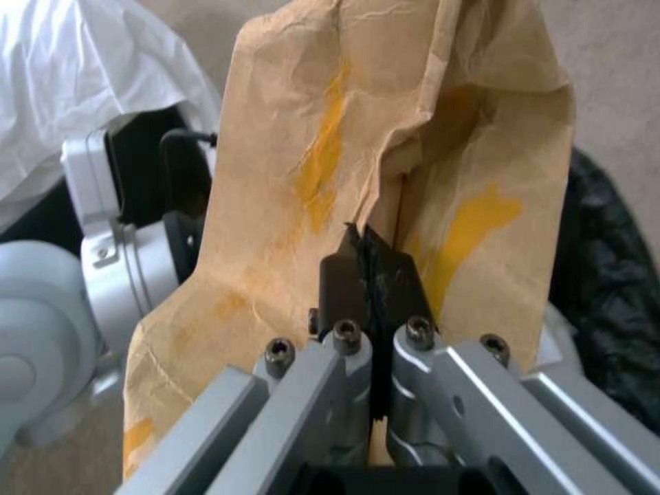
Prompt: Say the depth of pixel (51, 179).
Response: 68.0cm

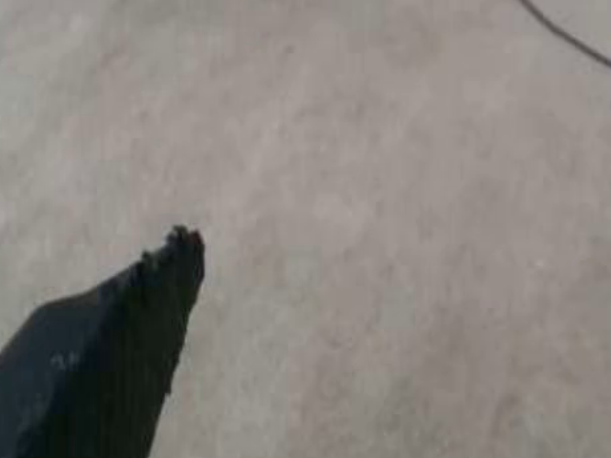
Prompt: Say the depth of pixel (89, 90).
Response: 134.2cm

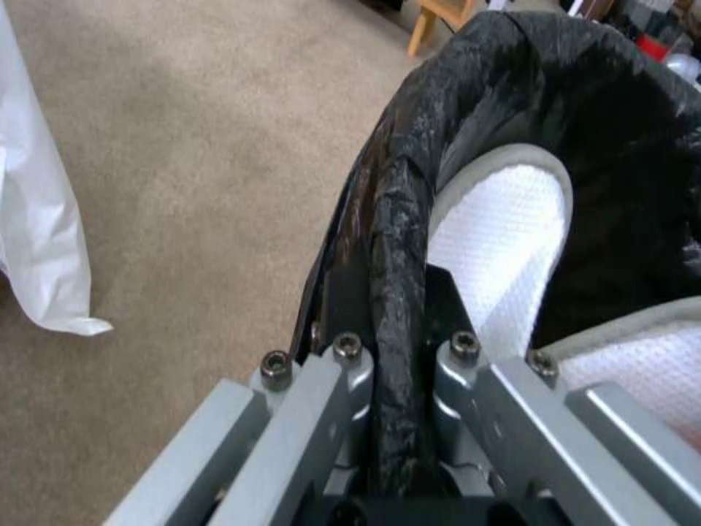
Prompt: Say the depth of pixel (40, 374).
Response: 43.4cm

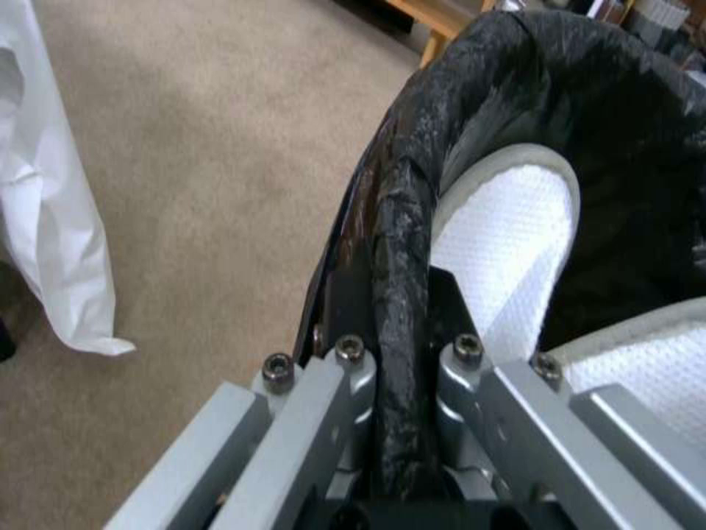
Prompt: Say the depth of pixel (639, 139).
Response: 17.5cm

